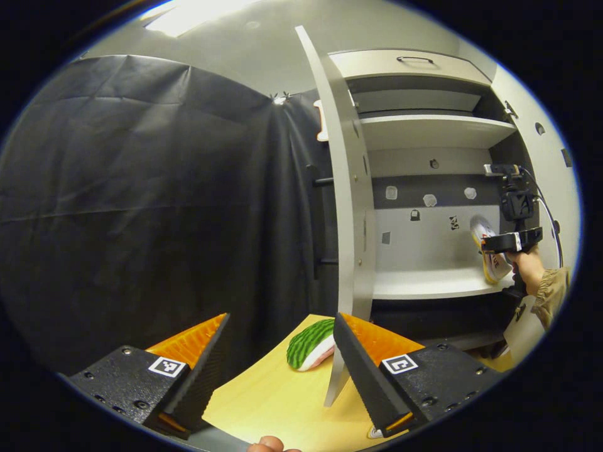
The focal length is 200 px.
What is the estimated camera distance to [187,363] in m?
0.057

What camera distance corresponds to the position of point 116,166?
31.1cm

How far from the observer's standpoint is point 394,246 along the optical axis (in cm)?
57.5

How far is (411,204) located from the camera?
1.766ft

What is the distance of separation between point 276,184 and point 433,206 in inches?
25.85

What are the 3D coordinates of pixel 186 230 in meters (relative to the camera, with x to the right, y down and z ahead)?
(-0.316, 0.012, 0.488)

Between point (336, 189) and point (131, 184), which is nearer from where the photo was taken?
point (336, 189)

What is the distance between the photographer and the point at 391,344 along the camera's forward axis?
0.087 m

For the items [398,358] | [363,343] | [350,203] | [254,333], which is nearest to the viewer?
[398,358]

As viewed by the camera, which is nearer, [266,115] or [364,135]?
[364,135]

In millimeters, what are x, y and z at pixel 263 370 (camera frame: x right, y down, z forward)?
(-107, 528, 481)

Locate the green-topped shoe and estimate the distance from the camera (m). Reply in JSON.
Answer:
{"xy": [309, 344], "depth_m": 0.503}

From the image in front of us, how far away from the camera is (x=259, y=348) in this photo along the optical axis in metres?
0.683

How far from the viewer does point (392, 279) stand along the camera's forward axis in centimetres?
46.7

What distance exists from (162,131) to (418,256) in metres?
0.875

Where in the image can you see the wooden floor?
(281, 402)

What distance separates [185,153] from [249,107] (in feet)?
1.575

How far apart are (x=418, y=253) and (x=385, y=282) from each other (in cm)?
19.3

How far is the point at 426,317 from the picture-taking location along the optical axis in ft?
1.574
